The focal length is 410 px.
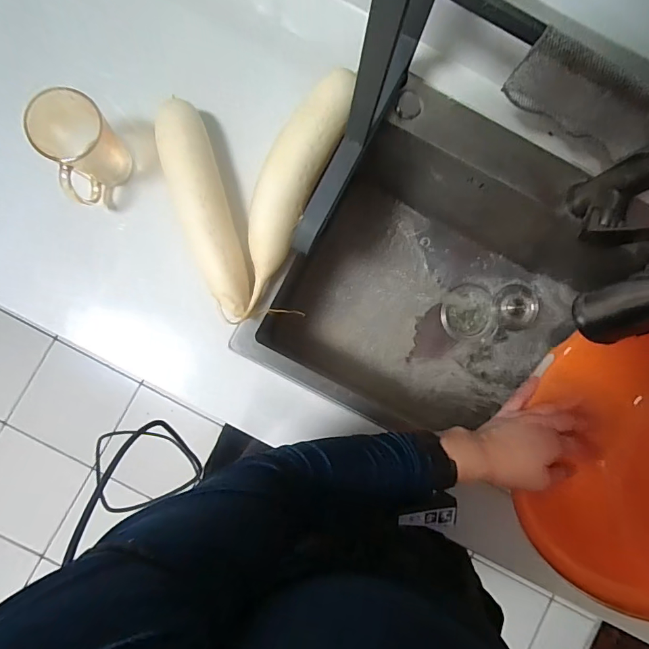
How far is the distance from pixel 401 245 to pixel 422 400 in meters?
0.286

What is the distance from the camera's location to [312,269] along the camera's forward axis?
718mm

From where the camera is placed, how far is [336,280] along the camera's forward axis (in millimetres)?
733

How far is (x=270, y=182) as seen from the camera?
46.6cm

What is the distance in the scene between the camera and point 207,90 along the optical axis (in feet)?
2.075

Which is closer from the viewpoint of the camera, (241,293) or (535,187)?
(241,293)

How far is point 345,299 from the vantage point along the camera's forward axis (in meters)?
0.734

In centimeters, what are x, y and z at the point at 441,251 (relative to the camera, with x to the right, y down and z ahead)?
(21.8, -13.7, 76.6)

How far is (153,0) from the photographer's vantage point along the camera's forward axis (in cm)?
57.9

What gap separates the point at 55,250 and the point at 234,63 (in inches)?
15.58

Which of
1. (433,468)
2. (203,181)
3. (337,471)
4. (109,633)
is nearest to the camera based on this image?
(109,633)

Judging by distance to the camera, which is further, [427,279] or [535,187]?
[427,279]

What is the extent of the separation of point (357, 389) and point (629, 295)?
19.16 inches

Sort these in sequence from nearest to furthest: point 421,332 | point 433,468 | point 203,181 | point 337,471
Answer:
point 337,471, point 433,468, point 203,181, point 421,332

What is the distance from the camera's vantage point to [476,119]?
567 millimetres

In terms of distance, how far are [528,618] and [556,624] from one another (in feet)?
0.336

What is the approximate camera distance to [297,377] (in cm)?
53.4

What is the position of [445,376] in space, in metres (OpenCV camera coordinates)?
(0.221, 0.096, 0.750)

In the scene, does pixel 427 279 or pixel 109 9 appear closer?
pixel 109 9

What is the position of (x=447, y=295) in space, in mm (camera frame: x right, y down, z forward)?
(229, -54, 759)

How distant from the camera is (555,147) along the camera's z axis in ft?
1.864

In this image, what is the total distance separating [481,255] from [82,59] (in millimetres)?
712

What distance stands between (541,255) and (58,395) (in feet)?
5.093
